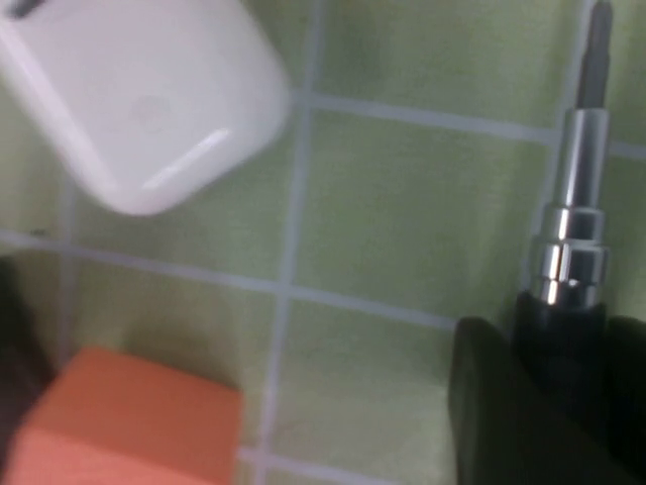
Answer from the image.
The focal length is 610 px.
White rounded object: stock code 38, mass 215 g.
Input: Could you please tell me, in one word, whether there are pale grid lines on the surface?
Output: Yes
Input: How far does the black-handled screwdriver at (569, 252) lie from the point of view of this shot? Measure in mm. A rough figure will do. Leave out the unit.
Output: 112
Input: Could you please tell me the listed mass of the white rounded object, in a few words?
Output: 215 g
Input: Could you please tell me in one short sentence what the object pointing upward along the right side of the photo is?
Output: It is a screwdriver with a silver metal shaft.
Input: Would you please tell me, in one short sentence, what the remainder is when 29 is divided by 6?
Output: The remainder is 5.
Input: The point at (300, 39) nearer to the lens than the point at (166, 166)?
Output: no
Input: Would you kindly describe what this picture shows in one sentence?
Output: A screwdriver with a shiny metal shaft sits between black gripper fingers over a green surface with pale grid lines, with a rounded white object and an orange-red block nearby.
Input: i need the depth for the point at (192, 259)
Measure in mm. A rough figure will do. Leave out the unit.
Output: 128
